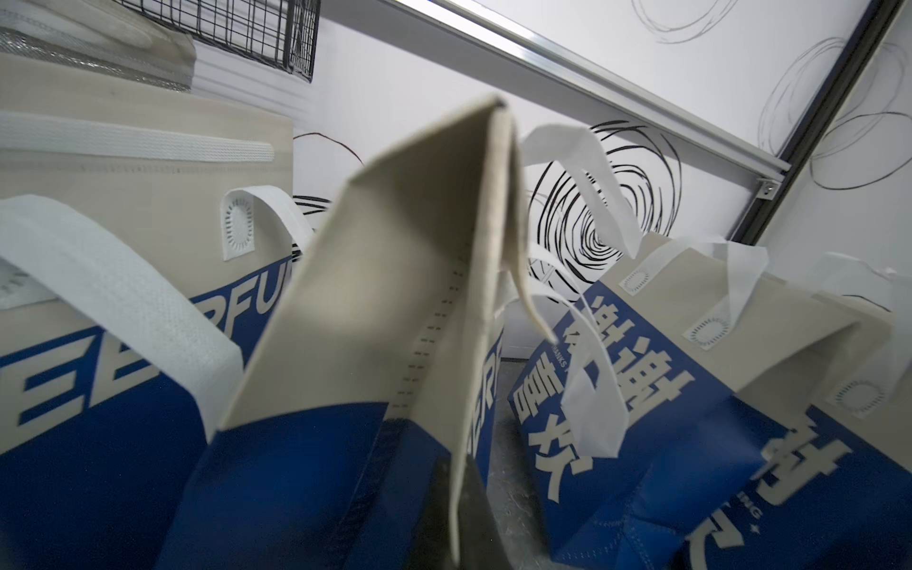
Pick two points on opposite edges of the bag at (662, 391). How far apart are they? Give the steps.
True size ≈ 26.1 cm
Edge pixels: (545, 527), (764, 274)
Size in the image = √((764 − 545)² + (527 − 274)²) = 335 px
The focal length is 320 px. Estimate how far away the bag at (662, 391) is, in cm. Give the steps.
Distance from the camera = focal length × true size ÷ size in the image = 320 × 26.1 ÷ 335 = 24.9 cm
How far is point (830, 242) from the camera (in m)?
0.55
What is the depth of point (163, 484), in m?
0.16
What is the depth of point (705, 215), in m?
0.62
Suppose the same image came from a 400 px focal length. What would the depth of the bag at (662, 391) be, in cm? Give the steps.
Distance from the camera = focal length × true size ÷ size in the image = 400 × 26.1 ÷ 335 = 31.2 cm
